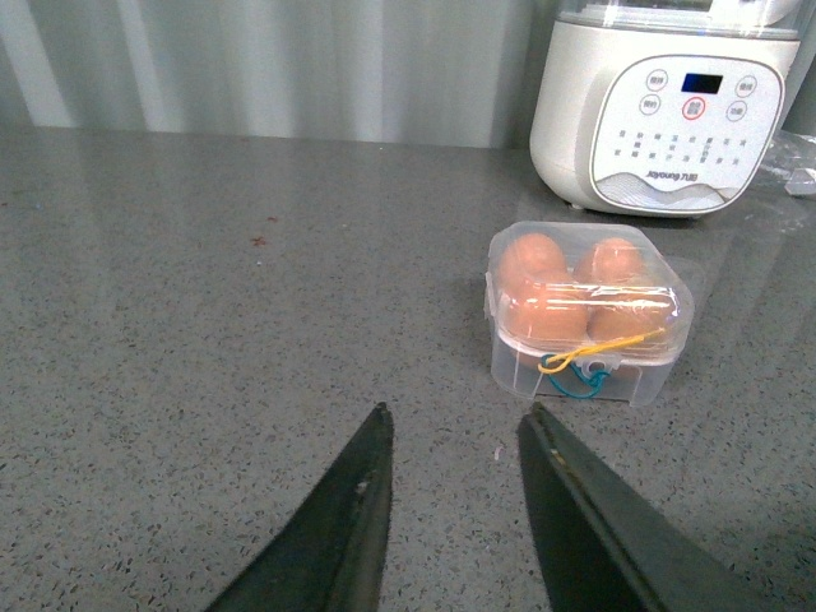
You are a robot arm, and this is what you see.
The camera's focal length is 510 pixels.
Seen from the camera, the orange-brown egg at 548,313 lies at a depth of 24.8 centimetres.
The box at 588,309 lies roughly 17.1 centimetres from the fingertips.
The sideways correction needed to align the end effector with the orange-brown egg at 548,313 is 6.0 centimetres to the right.
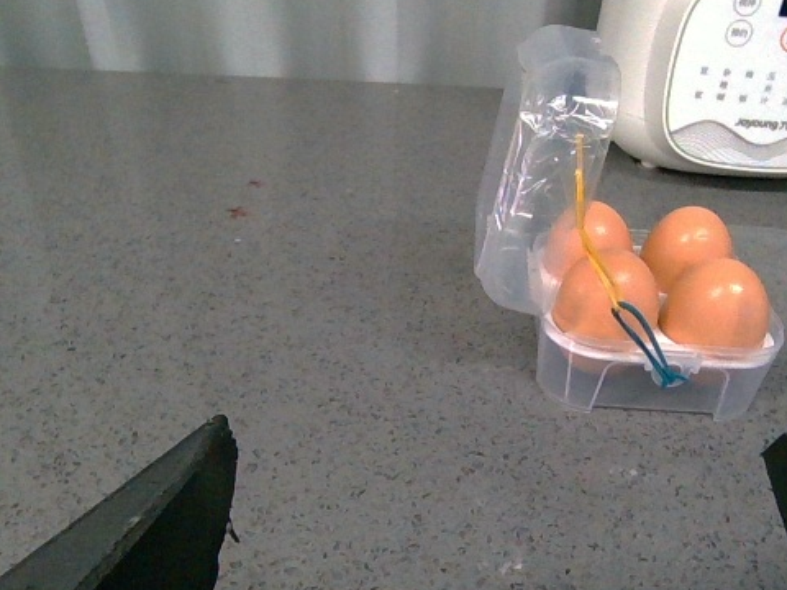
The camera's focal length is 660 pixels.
Seen from the camera, the orange-brown egg at 610,235 lies at a depth of 28.1 centimetres.
The sideways correction needed to align the end effector with the orange-brown egg at 610,235 is 6.3 centimetres to the right.
